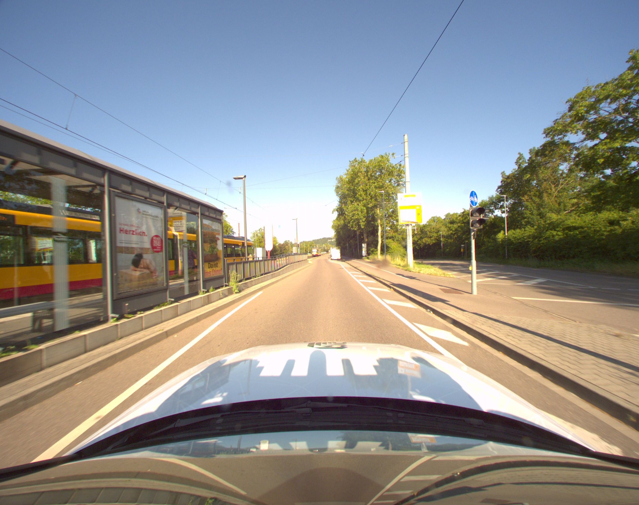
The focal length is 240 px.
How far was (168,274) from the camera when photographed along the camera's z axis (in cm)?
540

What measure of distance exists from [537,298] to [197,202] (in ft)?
35.7

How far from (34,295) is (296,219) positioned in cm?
1968

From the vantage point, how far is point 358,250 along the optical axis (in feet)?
183

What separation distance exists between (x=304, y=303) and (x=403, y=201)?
643 inches

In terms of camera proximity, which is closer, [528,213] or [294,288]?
[294,288]

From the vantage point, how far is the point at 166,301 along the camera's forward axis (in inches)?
213

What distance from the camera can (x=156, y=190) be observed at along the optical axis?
5.20 meters

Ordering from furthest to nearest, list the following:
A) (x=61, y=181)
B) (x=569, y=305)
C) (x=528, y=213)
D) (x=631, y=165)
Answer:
(x=528, y=213) → (x=631, y=165) → (x=569, y=305) → (x=61, y=181)

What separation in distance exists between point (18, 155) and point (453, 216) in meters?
74.5

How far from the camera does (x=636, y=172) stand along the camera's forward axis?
1299cm

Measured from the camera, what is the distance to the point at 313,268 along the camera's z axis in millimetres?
24021

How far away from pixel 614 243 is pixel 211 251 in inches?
943

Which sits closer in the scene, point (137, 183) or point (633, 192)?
point (137, 183)

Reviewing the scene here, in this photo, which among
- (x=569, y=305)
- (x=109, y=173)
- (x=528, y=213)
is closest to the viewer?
(x=109, y=173)

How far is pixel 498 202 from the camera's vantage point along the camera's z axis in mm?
45536

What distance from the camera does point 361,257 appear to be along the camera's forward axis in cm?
4837

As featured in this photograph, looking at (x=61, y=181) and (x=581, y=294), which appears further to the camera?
(x=581, y=294)

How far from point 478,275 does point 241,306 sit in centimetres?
1551

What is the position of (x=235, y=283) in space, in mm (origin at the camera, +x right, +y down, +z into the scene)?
(-3218, 1165, 8721)

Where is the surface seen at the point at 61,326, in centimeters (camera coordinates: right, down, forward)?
(-392, 111, 357)

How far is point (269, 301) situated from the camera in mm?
7725

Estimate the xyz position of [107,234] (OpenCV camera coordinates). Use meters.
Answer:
(-3.61, -0.27, 3.99)
